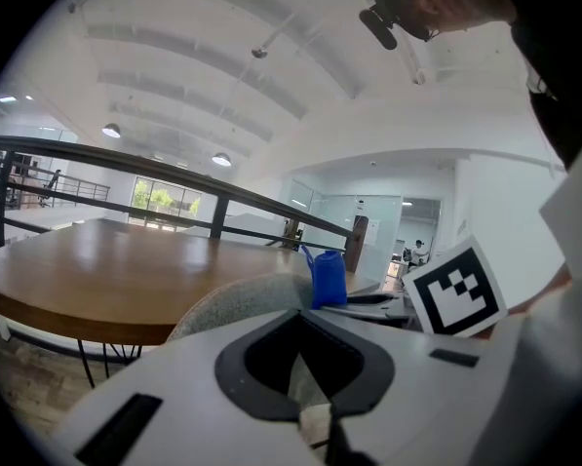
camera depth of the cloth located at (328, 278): 0.18m
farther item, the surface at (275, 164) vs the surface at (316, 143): The surface at (275, 164)
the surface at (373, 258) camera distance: 3.27m
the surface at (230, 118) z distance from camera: 3.41m
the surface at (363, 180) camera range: 3.78m
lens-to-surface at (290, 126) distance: 3.58m
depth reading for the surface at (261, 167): 4.34m
